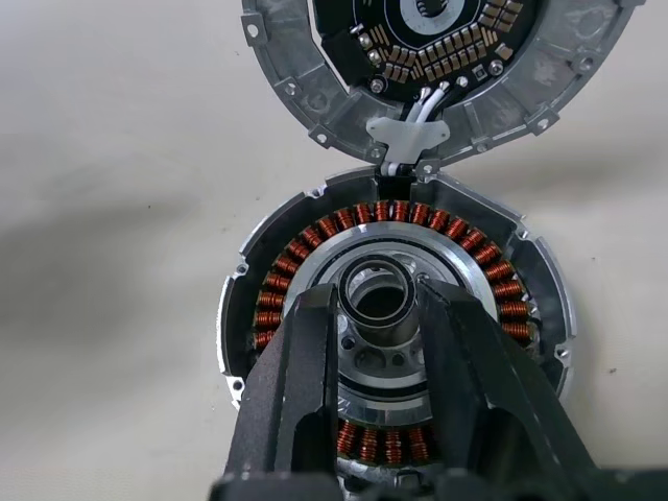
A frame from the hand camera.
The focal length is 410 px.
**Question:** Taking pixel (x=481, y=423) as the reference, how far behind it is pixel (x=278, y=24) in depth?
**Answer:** Estimated 4.5 cm.

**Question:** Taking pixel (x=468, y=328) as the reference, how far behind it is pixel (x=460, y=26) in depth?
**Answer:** Estimated 3.0 cm.

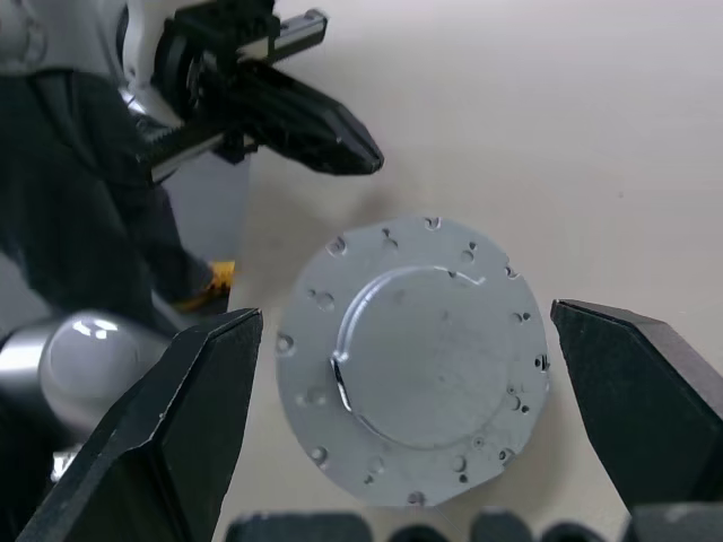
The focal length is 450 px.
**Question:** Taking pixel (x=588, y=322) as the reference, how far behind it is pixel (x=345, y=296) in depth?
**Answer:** Estimated 3.4 cm.

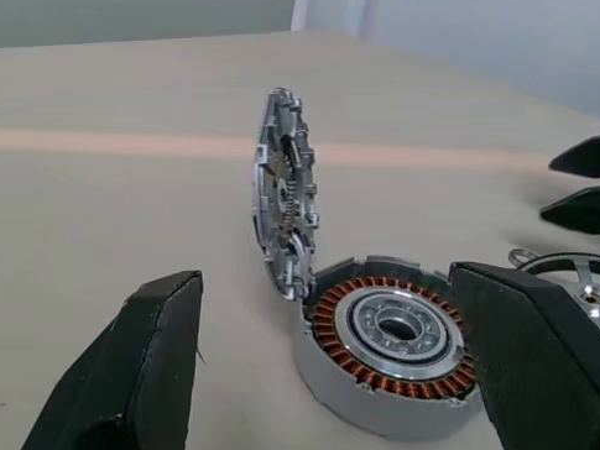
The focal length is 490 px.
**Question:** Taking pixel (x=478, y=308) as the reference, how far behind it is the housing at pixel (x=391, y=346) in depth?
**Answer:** Estimated 6.8 cm.

